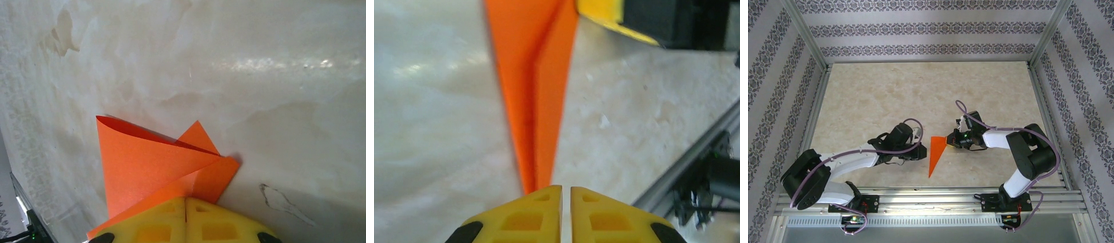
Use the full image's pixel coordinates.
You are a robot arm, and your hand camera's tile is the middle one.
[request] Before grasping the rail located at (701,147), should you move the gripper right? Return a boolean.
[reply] True
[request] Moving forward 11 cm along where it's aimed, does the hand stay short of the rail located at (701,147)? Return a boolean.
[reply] True
